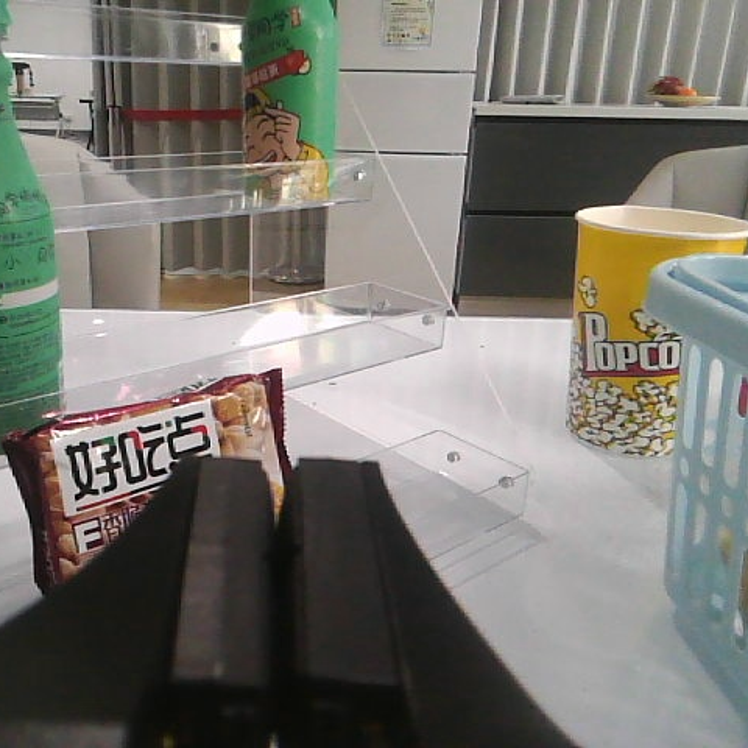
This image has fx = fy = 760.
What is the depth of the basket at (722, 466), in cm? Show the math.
True span ≈ 20.6 cm
Opposite edges: (711, 256), (711, 672)
Span in pixels = 672 - 256 = 416 px
Depth = focal length · true span / span in pixels = 760 · 20.6 / 416 = 37.6 cm
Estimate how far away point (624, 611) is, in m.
0.42
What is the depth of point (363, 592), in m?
0.08
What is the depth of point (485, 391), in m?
0.72
